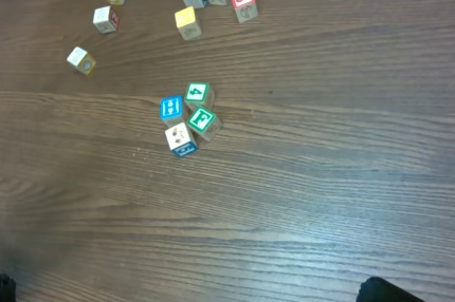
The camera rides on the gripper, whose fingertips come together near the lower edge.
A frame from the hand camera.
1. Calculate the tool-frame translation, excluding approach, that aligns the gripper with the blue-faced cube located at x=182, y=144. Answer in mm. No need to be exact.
left by 18, then down by 84
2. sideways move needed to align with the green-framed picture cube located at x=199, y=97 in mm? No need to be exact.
right by 4
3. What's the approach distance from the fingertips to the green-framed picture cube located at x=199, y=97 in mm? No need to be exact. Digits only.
381
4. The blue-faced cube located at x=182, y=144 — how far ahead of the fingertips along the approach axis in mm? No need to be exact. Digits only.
343
